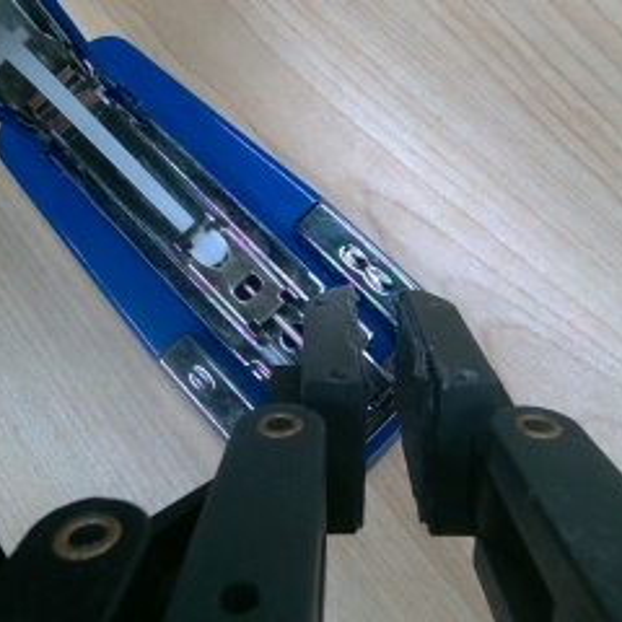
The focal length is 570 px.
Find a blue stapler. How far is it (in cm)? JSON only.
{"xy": [208, 239], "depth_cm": 12.0}
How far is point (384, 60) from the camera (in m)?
0.15
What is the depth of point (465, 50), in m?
0.15
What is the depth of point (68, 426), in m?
0.14
